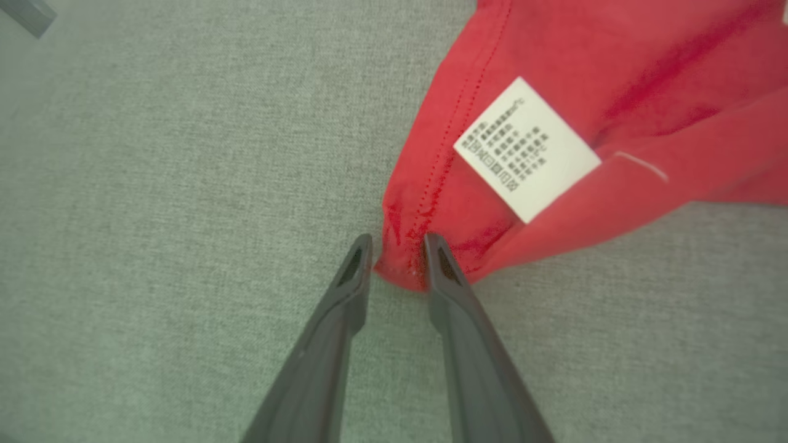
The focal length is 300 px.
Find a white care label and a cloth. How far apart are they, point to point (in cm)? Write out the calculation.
White care label: at (521, 146), depth ≈ 9.0 cm
Cloth: at (657, 72), depth ≈ 10.7 cm
Difference in the image plane ≈ 7.0 cm
Depth difference = 10.7 − 9.0 = 1.7 cm
Distance = √(difference in the image plane² + depth difference²) = √(7.0² + 1.7²) = 7.2 cm
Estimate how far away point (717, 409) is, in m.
0.090
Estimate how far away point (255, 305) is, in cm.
10.8
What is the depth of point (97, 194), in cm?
12.4
